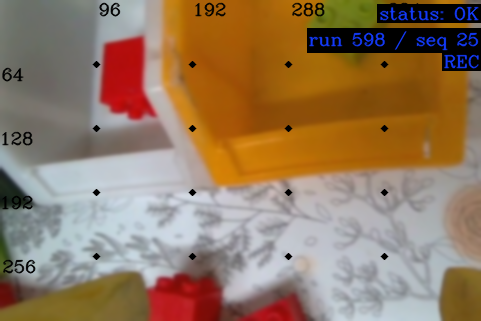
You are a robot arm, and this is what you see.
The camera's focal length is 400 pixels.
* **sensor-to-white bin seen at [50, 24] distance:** 253 millimeters
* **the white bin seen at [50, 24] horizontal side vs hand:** left
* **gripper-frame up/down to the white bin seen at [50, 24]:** up by 30 millimeters
